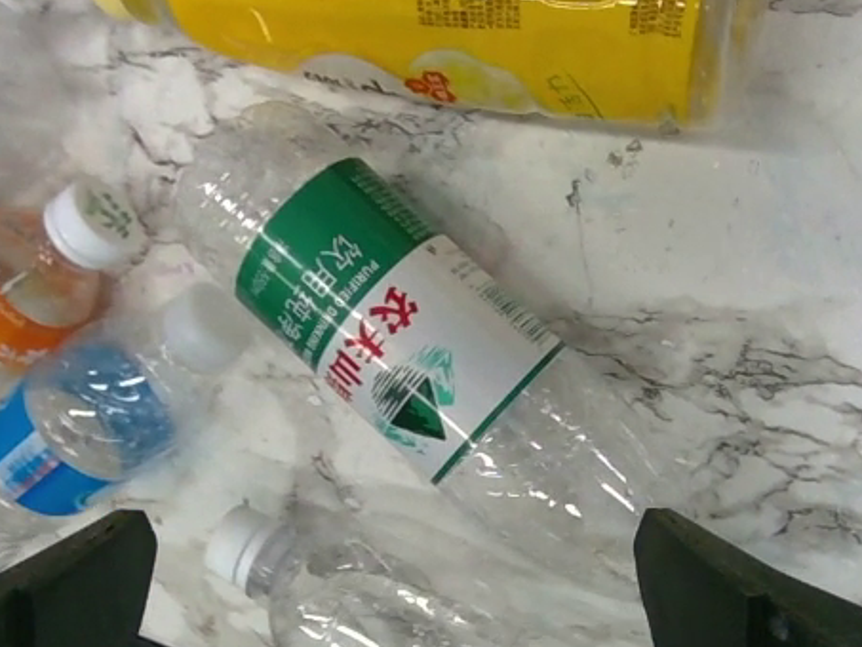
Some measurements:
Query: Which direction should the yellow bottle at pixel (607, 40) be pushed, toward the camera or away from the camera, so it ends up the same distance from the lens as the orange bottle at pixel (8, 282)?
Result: Away from the camera
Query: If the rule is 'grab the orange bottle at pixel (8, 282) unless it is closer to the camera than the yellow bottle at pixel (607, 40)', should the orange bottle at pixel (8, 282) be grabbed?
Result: Yes
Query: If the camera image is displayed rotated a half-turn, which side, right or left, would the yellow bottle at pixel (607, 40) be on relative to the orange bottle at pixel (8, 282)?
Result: Left
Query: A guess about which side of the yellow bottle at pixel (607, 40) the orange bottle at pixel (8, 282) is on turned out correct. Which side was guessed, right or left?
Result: Left
